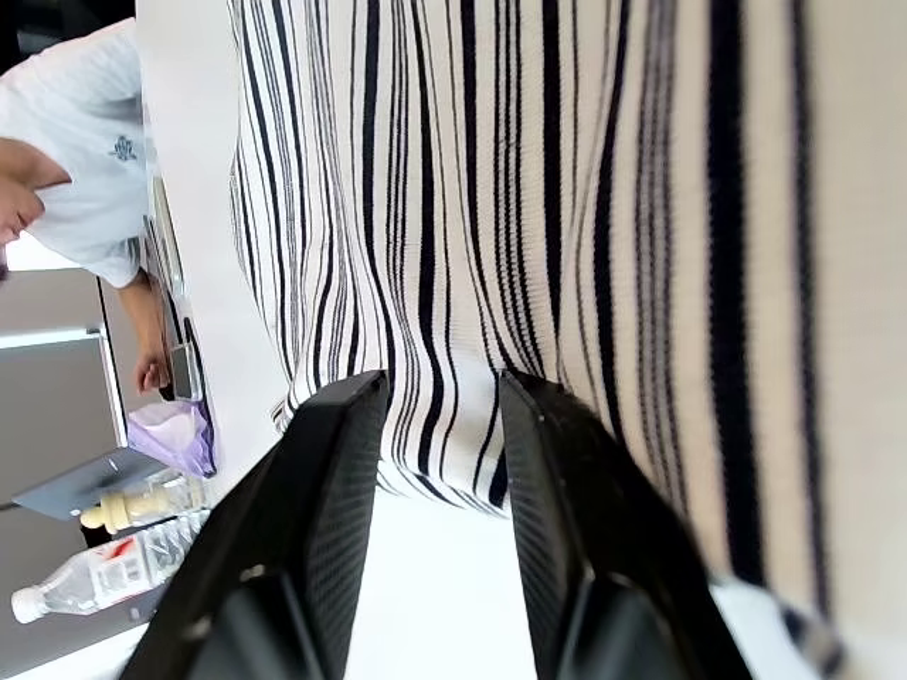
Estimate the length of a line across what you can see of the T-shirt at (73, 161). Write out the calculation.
Actual size ≈ 44.0 cm
Endpoints: (66, 42), (79, 264)
Apparent size = sqrt((79 - 66)^2 + (264 - 42)^2) = 222 px
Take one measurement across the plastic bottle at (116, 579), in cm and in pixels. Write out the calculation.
Actual size ≈ 6.8 cm
Endpoints: (104, 545), (124, 598)
Apparent size = sqrt((124 - 104)^2 + (598 - 545)^2) = 57 px
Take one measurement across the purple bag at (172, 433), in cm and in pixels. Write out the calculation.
Actual size ≈ 9.4 cm
Endpoints: (172, 403), (172, 466)
Apparent size = 466 - 403 = 63 px
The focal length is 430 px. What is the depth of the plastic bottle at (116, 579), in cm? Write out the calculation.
Depth = focal length * actual size / apparent size = 430 * 6.8 / 57 = 51.3 cm
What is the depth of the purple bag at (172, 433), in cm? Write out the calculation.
Depth = focal length * actual size / apparent size = 430 * 9.4 / 63 = 64.2 cm
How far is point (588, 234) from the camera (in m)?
0.07
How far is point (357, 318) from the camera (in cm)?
14.7
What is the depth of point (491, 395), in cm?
10.4
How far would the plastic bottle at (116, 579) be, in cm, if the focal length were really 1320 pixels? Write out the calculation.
Depth = focal length * actual size / apparent size = 1320 * 6.8 / 57 = 157.5 cm
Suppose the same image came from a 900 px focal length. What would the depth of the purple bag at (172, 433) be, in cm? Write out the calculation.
Depth = focal length * actual size / apparent size = 900 * 9.4 / 63 = 134.3 cm
